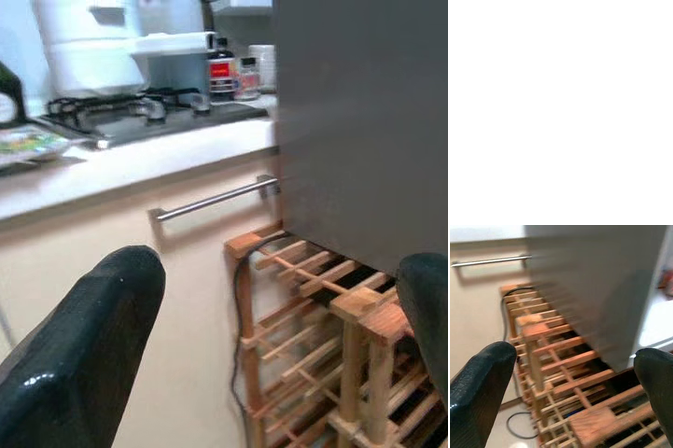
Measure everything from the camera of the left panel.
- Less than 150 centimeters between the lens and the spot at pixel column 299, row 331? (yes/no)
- yes
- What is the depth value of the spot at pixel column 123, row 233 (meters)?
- ~0.49 meters
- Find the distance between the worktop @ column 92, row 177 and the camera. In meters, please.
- ~0.44 meters
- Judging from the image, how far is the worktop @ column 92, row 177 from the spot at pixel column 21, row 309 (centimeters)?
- ~17 centimeters
